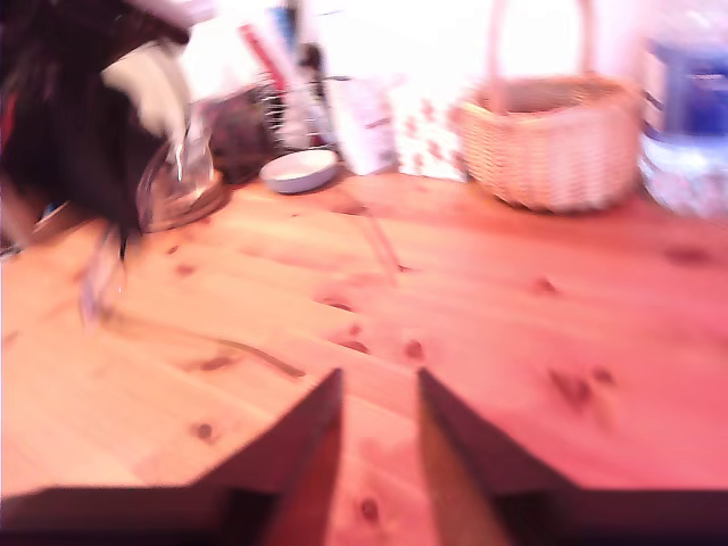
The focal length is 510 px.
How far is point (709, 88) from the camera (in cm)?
48.3
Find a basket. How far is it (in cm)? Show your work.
Pixel: (552, 142)
Edges: (463, 106), (640, 106)
Apparent size = 640 - 463 = 177 px
Actual size ~ 19.4 cm
Depth = focal length * actual size / apparent size = 510 * 19.4 / 177 = 55.9 cm
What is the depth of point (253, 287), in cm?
59.6
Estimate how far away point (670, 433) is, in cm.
34.1
